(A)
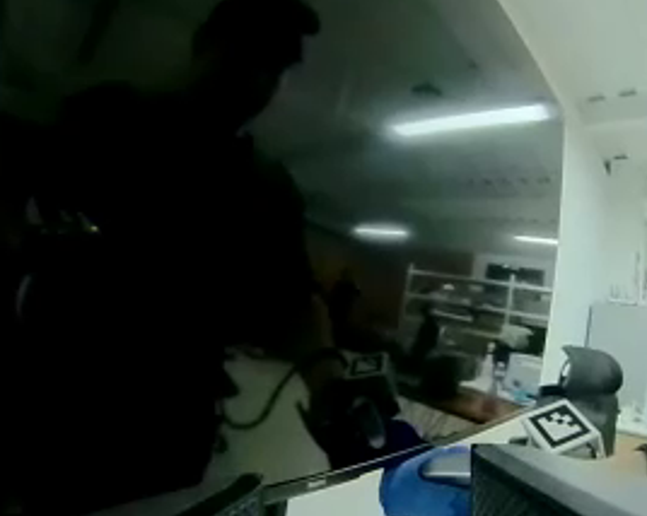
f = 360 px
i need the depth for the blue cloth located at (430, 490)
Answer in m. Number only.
0.34
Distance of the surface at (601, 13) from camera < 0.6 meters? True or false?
False.
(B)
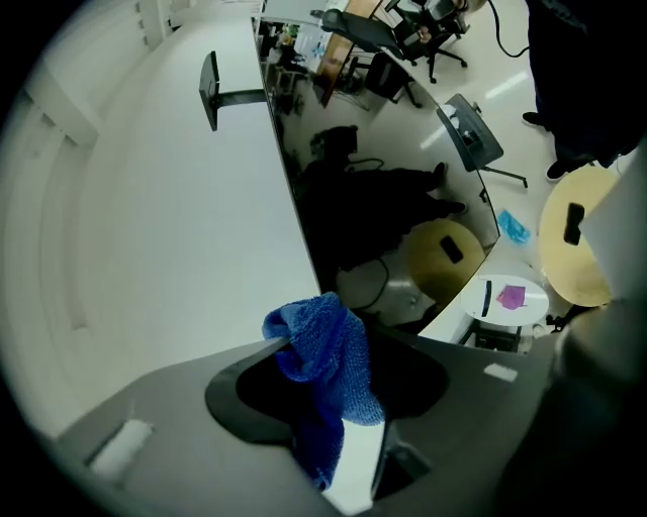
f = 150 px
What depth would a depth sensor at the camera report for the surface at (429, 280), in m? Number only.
0.98
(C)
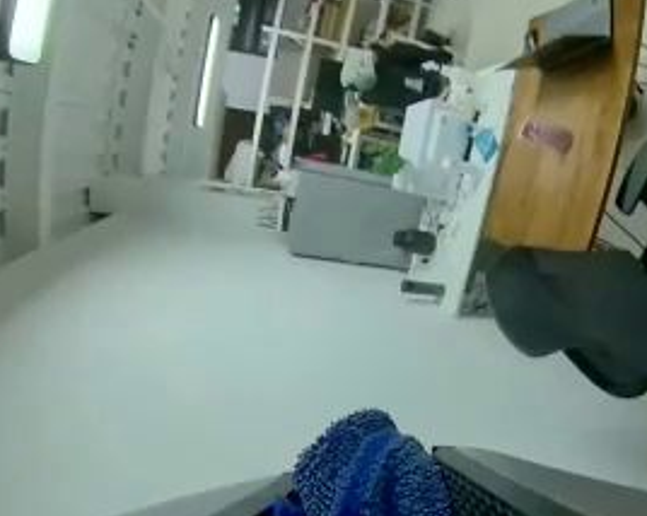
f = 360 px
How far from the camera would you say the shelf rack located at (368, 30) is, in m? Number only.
4.29
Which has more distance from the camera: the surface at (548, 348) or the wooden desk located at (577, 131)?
wooden desk located at (577, 131)
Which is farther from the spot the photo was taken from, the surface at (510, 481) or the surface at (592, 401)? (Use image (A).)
surface at (592, 401)
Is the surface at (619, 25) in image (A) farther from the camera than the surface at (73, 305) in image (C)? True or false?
True.
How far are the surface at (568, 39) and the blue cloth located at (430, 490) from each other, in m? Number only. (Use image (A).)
2.47
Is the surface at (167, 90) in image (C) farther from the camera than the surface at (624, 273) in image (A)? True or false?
True.
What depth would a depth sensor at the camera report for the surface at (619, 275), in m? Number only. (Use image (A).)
2.48
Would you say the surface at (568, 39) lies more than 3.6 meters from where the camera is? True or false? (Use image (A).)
False.
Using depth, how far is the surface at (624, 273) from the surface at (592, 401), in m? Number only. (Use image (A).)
2.16
